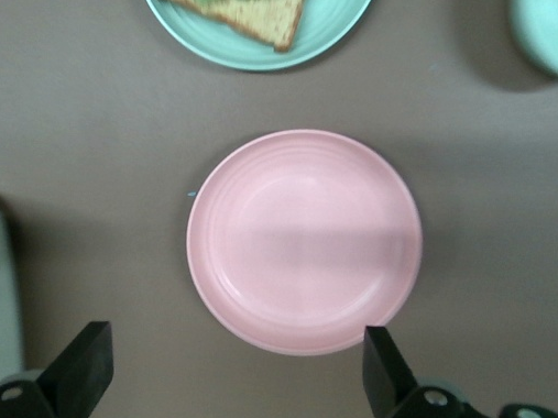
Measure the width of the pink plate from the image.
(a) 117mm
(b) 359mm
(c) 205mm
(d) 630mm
(c)
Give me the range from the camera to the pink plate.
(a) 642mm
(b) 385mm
(b)
